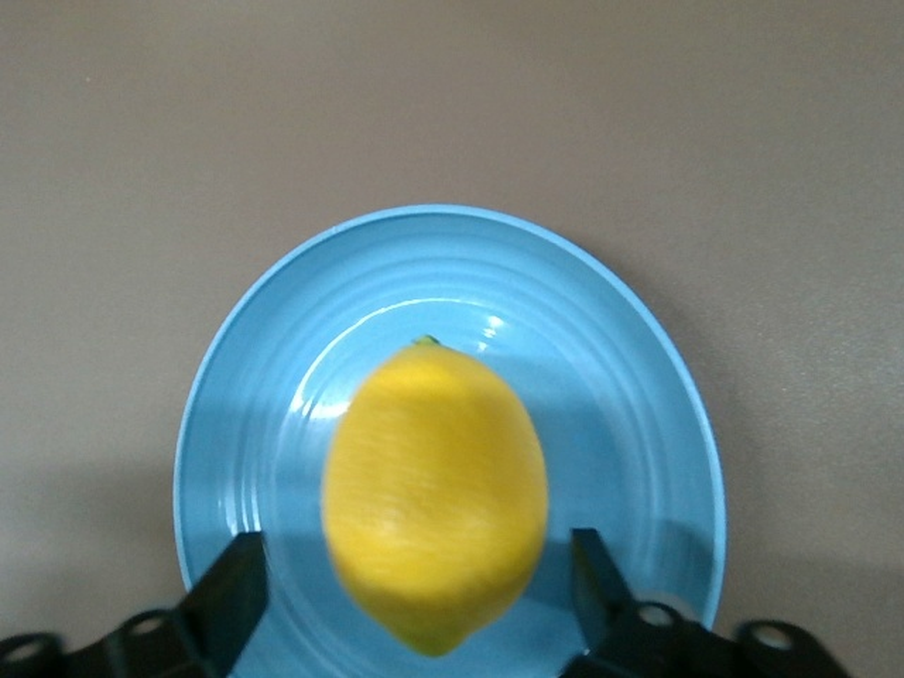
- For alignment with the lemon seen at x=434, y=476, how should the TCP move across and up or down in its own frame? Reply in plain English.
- Aiming the tool tip at the lemon seen at x=434, y=476 without moving forward requires 0.2 in right and 1.1 in up.
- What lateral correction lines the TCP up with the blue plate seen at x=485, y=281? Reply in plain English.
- Compared with the fingertips, the blue plate seen at x=485, y=281 sits off to the side by 0.8 in right.
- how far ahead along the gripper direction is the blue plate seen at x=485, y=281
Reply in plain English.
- Depth-wise, along the approach, the blue plate seen at x=485, y=281 lies in front of the fingers by 1.3 in.
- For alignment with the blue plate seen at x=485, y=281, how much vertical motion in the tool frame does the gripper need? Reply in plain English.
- According to the wrist camera, the blue plate seen at x=485, y=281 sits relative to the claw's center line at 3.0 in up.
